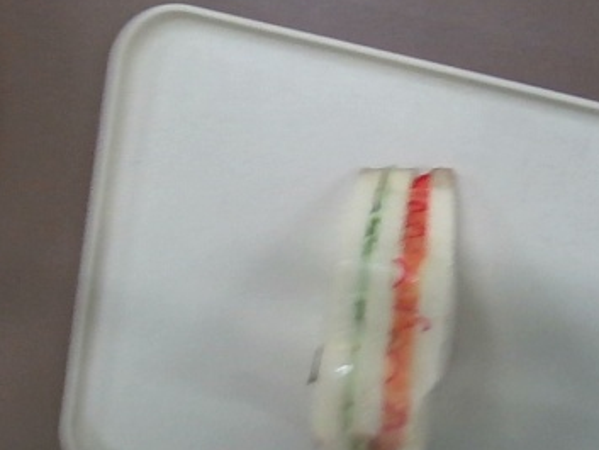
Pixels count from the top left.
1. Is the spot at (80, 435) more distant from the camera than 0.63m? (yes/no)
No
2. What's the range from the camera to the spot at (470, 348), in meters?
0.330m
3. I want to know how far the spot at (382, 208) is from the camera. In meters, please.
0.302m
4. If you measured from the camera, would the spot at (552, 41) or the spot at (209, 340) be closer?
The spot at (552, 41)
